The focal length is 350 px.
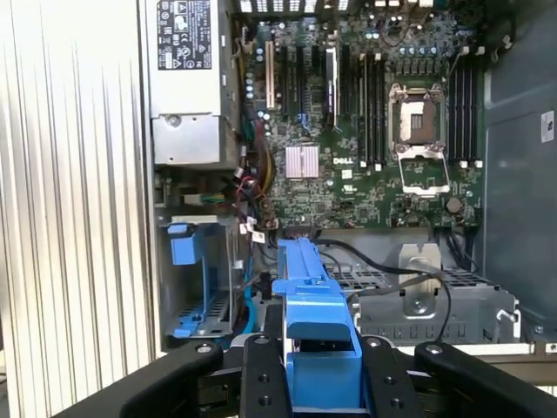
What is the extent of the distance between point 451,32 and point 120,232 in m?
0.542

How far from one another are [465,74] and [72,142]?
0.561 m

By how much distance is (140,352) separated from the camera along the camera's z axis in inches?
20.32

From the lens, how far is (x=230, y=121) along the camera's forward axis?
374 millimetres

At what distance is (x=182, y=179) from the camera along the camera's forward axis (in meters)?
0.383

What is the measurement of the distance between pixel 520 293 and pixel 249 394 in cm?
43.4

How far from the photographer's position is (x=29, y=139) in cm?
50.2

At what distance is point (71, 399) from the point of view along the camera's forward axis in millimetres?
519

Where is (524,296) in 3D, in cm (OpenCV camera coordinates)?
(28.6, 9.6, 39.6)

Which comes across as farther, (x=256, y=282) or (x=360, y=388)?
(x=256, y=282)

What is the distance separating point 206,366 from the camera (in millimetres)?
104

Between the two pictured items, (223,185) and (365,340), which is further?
(223,185)

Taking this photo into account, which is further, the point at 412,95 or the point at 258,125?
the point at 412,95

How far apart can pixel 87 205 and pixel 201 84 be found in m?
0.299

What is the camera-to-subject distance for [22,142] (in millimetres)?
504

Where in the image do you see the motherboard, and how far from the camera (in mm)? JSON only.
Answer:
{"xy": [365, 114], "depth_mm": 466}

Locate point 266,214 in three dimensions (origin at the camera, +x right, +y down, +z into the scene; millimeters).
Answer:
(-16, 1, 480)

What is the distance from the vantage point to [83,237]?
0.509m
